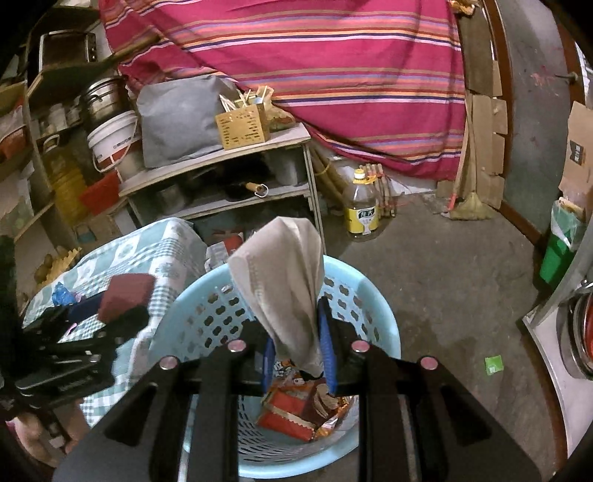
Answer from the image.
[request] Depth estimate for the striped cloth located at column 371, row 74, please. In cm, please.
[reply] About 79.1cm.
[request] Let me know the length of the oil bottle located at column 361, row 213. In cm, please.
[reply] That's around 33.3cm.
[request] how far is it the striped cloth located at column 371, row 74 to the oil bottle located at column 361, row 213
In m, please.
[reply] Somewhere around 0.668m.
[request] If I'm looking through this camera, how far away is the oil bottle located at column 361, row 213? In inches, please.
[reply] 38.5in from the camera.
